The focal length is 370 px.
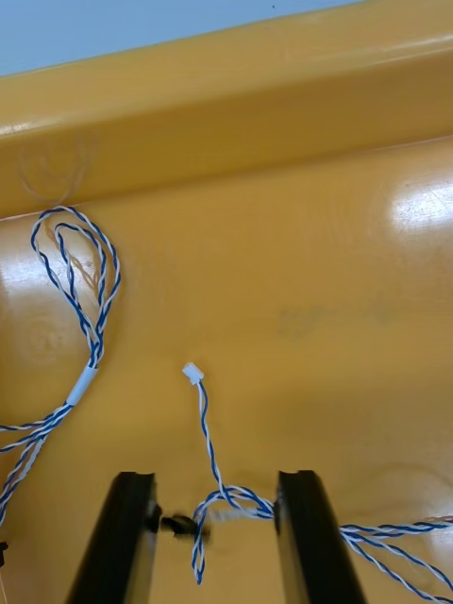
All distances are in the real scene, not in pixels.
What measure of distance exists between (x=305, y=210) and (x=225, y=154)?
0.141ft

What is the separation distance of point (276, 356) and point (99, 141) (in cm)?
10.6

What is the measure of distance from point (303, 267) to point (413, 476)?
104 millimetres

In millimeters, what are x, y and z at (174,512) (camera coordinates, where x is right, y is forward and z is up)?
(-20, 169, -97)

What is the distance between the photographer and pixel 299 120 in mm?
111

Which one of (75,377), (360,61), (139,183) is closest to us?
(360,61)

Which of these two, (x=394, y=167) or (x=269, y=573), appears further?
(x=269, y=573)

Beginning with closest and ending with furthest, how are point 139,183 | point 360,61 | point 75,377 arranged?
point 360,61 < point 139,183 < point 75,377

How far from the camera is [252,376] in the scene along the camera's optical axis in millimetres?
161

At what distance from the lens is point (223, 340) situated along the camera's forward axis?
160mm

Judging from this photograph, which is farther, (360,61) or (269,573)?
(269,573)

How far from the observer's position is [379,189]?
0.150m

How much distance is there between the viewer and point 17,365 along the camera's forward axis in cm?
16.6

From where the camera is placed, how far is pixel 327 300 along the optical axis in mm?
156

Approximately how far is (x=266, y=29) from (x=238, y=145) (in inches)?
1.54

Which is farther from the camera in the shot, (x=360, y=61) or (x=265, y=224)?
(x=265, y=224)

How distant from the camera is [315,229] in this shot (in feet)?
0.503

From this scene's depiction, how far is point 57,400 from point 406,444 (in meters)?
0.155

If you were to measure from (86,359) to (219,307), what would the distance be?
2.48 inches

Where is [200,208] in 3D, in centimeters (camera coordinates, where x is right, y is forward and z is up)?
(-0.7, 15.4, 3.9)

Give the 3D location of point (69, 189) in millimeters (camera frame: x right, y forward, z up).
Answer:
(-55, 137, 42)

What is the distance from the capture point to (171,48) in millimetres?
87

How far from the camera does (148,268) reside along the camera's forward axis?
0.158 meters
